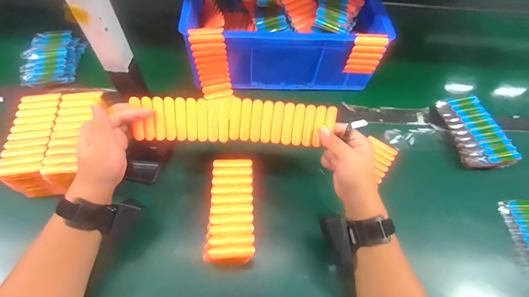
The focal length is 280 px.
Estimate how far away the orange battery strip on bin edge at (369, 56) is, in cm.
55.2
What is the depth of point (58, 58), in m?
0.62
